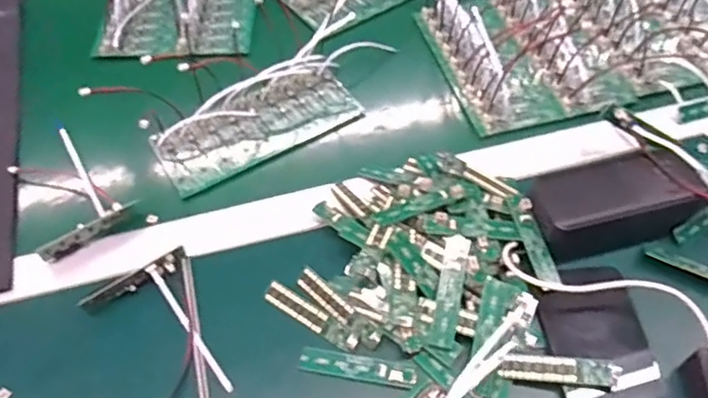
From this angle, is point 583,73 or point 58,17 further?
point 58,17

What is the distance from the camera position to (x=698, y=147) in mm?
554

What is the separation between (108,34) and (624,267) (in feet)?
1.836

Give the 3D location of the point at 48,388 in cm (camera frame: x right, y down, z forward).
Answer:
(-22.6, 14.0, 44.4)

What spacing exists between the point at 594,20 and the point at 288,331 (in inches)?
17.97

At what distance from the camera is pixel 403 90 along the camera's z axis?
64.5 cm

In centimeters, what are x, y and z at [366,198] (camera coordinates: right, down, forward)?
(1.0, -0.1, 51.4)

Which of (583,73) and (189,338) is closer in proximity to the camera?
(189,338)

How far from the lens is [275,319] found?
470 mm

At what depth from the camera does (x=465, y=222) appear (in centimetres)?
48.4

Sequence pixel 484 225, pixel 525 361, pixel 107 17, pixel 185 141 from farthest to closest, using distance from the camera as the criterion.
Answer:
pixel 107 17, pixel 185 141, pixel 484 225, pixel 525 361

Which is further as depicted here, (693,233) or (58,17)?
(58,17)

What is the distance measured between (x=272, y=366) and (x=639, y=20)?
1.693ft

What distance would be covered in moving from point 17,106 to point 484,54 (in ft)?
1.556

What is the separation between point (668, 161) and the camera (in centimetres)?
49.1

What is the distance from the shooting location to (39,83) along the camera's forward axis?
62.1cm

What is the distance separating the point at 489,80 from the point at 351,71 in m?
0.151

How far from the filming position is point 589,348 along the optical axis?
17.82 inches

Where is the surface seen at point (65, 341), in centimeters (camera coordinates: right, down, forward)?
(-22.2, 10.9, 46.0)

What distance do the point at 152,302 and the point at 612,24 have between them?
1.730 ft

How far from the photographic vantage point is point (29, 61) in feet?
2.103

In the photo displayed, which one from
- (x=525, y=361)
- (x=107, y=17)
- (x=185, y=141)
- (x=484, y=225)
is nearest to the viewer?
(x=525, y=361)

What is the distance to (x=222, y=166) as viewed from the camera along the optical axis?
567 mm
